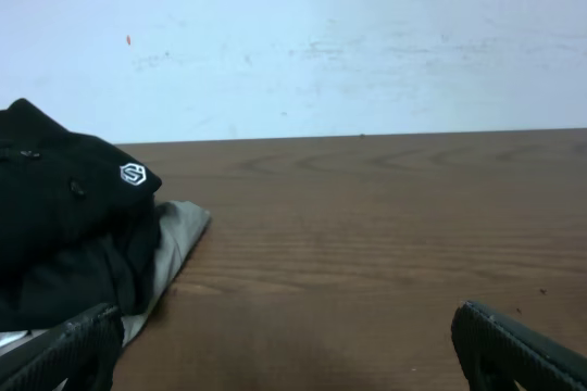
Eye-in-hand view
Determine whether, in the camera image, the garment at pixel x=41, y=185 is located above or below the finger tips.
In the camera image, the garment at pixel x=41, y=185 is above the finger tips.
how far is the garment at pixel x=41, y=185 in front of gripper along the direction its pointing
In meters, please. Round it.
Estimated 0.14 m.
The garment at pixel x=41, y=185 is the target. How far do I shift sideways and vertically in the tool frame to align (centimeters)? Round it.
The gripper should go 16 cm left and 2 cm down.
